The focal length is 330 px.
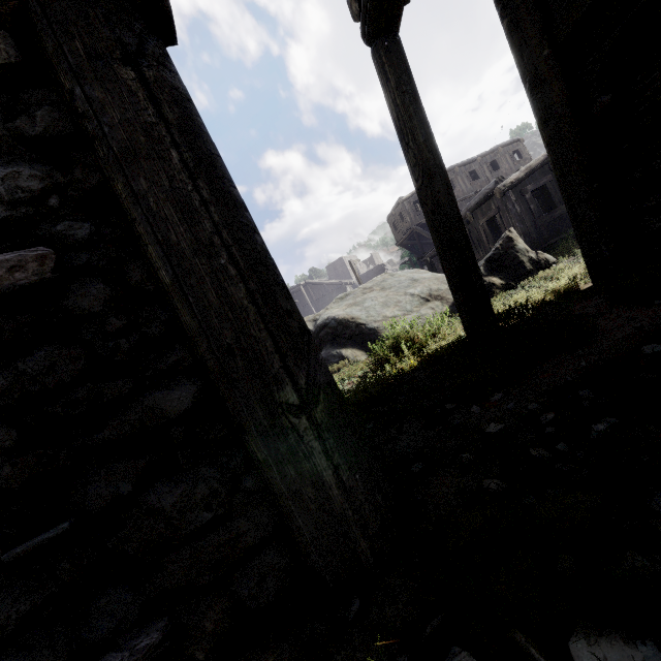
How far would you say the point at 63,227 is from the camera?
1.35 m

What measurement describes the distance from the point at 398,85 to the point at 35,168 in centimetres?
445

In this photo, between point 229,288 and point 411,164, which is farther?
point 411,164

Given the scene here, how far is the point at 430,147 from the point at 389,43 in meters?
1.41

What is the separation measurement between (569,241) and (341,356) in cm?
788

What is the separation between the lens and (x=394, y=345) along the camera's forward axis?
19.7ft

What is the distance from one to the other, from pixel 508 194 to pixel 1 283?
13989mm

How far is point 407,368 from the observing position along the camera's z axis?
4.95 m

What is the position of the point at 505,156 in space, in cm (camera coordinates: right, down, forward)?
(1534, -1525, 2895)

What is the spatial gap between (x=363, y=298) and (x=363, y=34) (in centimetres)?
673

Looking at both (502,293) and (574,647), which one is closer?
(574,647)

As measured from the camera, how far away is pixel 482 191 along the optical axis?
42.6 feet

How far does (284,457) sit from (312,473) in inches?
5.4

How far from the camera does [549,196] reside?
12.1 metres

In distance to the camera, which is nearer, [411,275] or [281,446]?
[281,446]

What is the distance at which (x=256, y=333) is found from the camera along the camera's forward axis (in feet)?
4.53

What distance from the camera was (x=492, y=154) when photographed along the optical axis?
28.9 meters

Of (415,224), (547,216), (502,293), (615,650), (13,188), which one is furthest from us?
(415,224)

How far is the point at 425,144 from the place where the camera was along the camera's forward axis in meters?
4.38

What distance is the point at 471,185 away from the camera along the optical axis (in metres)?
28.4

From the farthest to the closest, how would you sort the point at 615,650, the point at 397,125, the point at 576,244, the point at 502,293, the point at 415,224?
the point at 415,224 → the point at 576,244 → the point at 502,293 → the point at 397,125 → the point at 615,650

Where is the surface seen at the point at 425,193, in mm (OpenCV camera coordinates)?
(1284, -1860, 4492)

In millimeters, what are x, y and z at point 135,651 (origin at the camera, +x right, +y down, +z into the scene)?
(-721, 1188, 1225)
